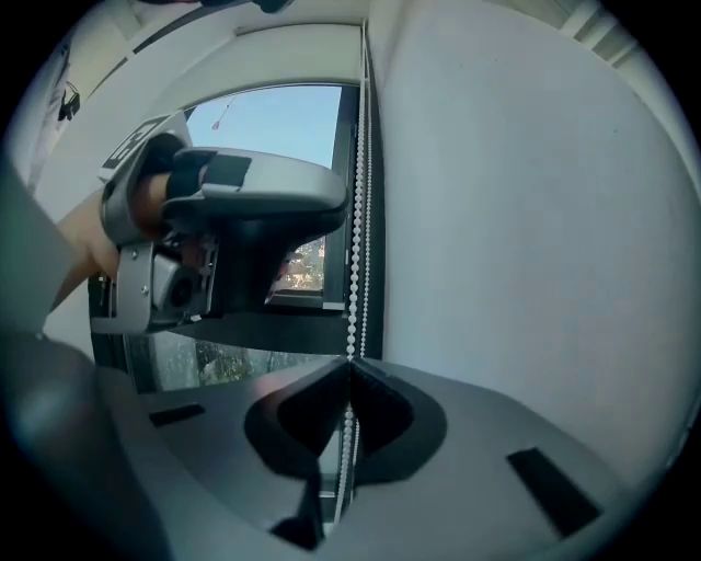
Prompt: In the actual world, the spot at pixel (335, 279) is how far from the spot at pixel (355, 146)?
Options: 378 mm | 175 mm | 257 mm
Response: 257 mm

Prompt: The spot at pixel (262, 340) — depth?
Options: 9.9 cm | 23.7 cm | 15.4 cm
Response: 23.7 cm

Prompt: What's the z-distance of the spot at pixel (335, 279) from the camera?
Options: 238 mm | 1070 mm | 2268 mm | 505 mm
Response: 238 mm

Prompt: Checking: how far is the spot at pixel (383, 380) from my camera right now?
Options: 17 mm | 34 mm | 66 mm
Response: 66 mm

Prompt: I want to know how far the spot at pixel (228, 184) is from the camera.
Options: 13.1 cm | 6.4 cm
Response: 6.4 cm

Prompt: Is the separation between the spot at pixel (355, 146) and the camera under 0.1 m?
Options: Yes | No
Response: No

